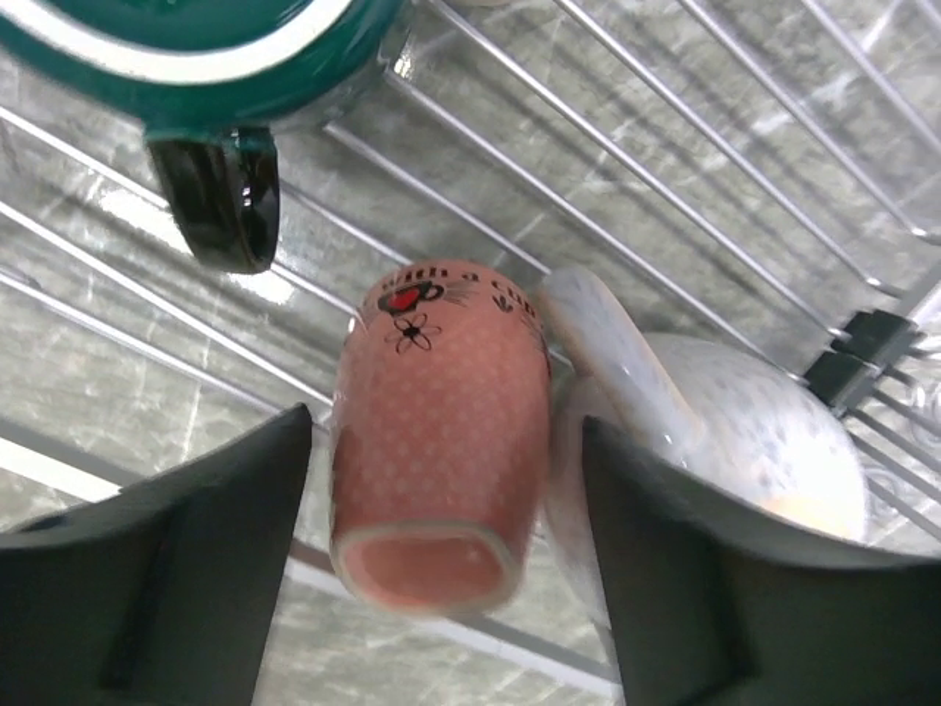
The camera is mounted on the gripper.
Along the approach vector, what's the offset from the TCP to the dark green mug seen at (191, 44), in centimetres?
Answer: about 1.2 cm
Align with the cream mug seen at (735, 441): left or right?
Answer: right
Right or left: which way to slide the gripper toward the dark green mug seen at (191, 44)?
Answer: left
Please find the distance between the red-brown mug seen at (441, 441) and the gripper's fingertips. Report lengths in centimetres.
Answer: about 1.7 cm
